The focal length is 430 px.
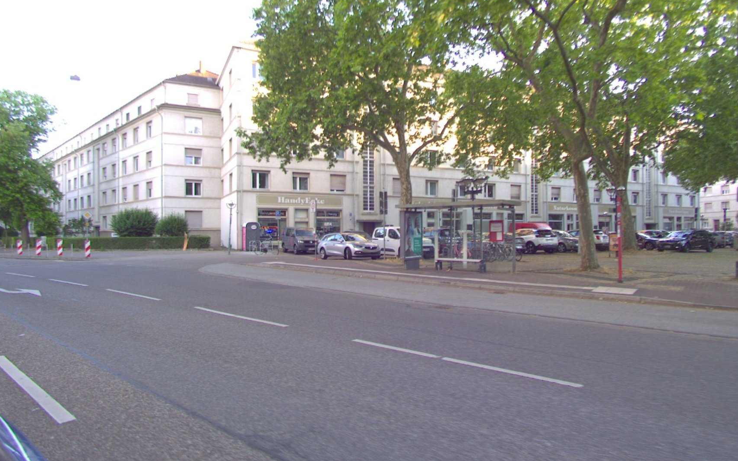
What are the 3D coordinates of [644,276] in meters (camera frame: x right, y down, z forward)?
(8.61, 1.39, 13.77)

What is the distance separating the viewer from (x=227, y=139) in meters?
39.1

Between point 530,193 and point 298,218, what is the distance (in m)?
28.0

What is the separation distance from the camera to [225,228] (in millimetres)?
40377

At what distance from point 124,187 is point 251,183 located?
71.5ft

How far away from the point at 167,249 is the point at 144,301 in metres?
26.7

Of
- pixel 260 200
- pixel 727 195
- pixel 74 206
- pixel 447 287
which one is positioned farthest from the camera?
pixel 727 195

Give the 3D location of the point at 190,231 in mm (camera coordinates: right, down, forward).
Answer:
(-17525, 89, 41642)

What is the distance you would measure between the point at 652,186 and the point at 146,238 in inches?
2515

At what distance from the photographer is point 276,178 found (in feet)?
120

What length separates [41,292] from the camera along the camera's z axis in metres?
11.3

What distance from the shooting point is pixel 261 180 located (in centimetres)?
4264

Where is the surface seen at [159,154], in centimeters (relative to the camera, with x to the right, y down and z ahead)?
(-2035, -720, 4127)

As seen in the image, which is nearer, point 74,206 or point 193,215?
point 193,215

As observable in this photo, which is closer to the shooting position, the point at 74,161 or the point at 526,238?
the point at 526,238

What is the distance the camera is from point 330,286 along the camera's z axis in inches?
519

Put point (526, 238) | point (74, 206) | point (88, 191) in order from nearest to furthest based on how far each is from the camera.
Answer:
point (526, 238)
point (88, 191)
point (74, 206)

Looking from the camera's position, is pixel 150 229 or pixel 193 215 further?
pixel 193 215

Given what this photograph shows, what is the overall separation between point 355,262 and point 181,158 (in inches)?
1122

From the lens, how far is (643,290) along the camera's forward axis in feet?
36.0

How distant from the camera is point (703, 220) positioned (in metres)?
69.9

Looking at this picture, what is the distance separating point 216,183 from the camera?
1687 inches

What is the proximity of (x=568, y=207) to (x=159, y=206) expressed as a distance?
151 feet
